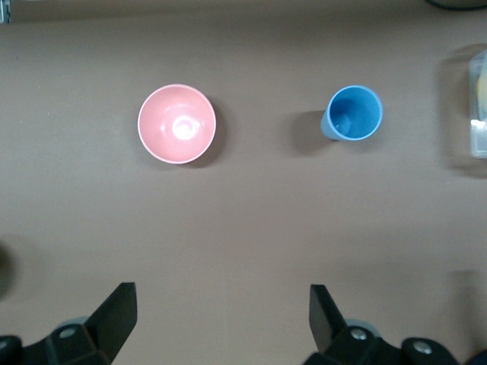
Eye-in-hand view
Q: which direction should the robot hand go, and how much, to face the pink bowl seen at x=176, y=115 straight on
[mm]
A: left by 112 and up by 140
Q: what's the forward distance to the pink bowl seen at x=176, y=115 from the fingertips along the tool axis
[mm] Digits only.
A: 401
